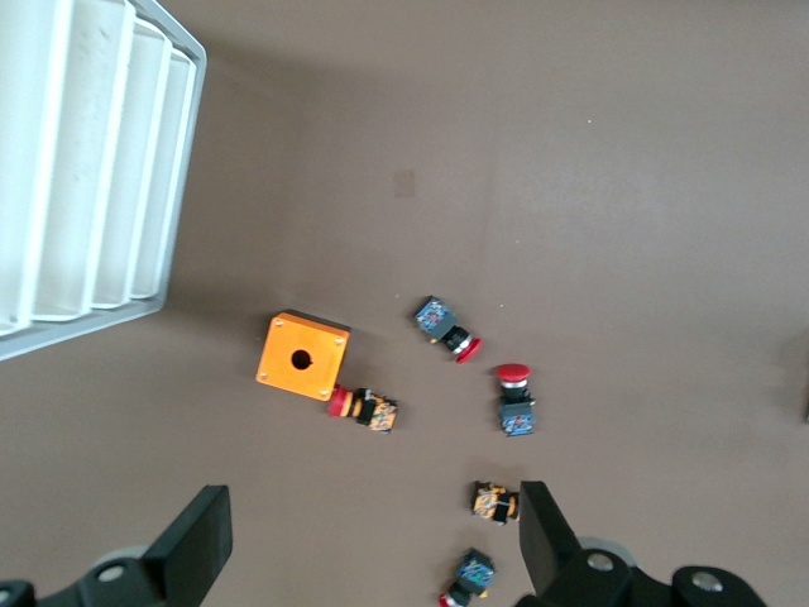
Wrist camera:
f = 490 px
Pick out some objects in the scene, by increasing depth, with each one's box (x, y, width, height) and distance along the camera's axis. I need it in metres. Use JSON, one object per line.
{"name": "white plastic tray", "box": [0, 0, 72, 335], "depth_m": 0.316}
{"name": "white plastic tray", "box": [33, 0, 102, 321], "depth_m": 0.370}
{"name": "white plastic tray", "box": [92, 20, 80, 289], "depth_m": 0.439}
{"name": "white plastic tray", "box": [131, 51, 65, 247], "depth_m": 0.498}
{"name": "orange square block", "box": [257, 312, 93, 89], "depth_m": 0.515}

